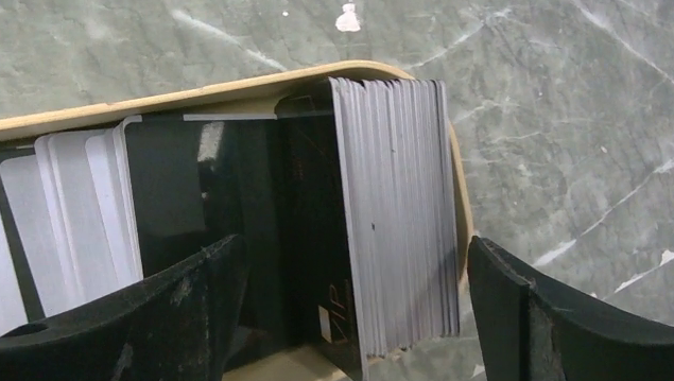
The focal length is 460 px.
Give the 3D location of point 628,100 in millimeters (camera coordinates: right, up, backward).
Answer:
(176, 54, -261)

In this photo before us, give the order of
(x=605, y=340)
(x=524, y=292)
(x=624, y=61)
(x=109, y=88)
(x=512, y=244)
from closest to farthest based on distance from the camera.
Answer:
1. (x=605, y=340)
2. (x=524, y=292)
3. (x=109, y=88)
4. (x=512, y=244)
5. (x=624, y=61)

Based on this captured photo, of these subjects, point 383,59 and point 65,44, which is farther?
point 383,59

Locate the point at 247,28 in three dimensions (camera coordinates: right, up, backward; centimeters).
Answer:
(-3.4, 6.3, -18.3)

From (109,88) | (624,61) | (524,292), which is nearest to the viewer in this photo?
(524,292)

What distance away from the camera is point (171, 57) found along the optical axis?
0.569 feet

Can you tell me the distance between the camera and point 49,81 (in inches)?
6.33

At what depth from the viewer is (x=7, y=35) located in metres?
0.156

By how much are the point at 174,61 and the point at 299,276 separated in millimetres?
91

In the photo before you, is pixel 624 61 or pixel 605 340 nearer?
pixel 605 340

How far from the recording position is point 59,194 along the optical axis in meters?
0.143

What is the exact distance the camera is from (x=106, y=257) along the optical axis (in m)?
0.147

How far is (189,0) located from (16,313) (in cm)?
11.8

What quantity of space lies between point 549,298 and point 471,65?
16.0 centimetres

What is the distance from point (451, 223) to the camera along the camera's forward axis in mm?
150

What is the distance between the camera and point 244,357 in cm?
16.1

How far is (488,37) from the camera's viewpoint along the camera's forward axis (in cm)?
22.4

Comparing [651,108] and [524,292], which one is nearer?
[524,292]

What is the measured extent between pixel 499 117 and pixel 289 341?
14.8cm

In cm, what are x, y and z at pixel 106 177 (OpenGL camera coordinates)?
(-7.0, 0.4, -14.5)

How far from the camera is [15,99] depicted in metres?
0.158

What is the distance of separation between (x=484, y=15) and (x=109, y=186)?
182mm

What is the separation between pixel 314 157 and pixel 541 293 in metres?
0.082
